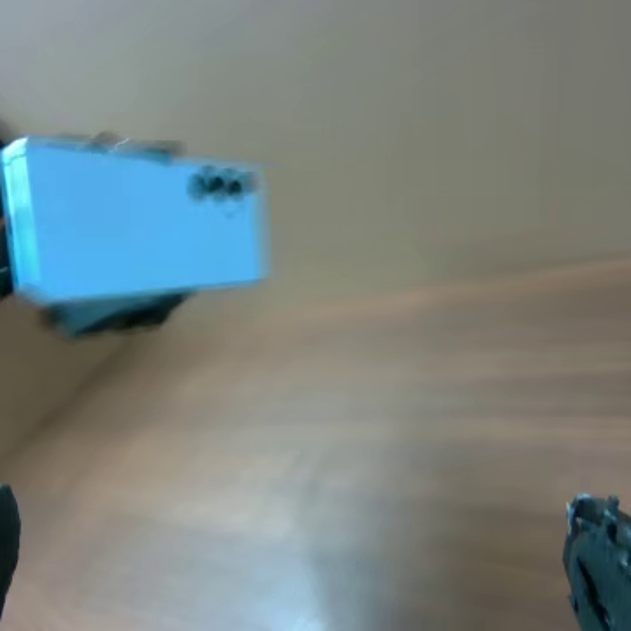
1. Measure how far the turquoise-screened rectangular phone is from the gripper's fingertips. (in meters) No need to be exact.
0.20 m.
